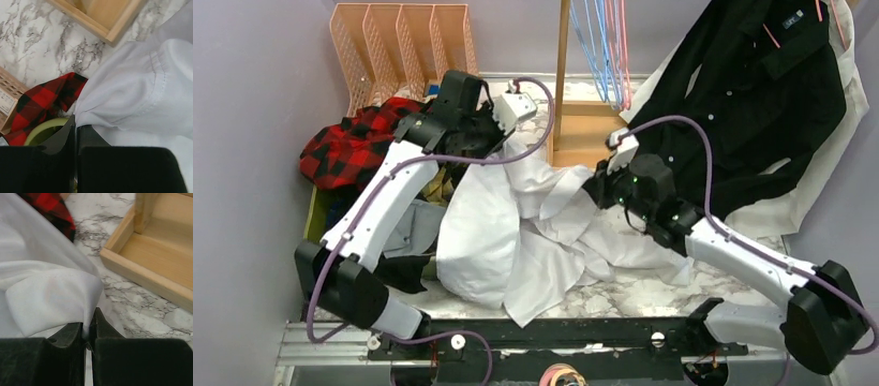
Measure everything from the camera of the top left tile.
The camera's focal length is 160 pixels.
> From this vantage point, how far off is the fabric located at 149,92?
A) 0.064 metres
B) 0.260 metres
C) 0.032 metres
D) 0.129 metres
D) 0.129 metres
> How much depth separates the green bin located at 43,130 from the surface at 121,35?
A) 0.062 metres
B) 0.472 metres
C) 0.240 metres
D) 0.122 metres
D) 0.122 metres
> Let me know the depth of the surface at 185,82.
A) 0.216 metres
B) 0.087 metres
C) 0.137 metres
C) 0.137 metres
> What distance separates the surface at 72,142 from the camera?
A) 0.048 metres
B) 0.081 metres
B) 0.081 metres
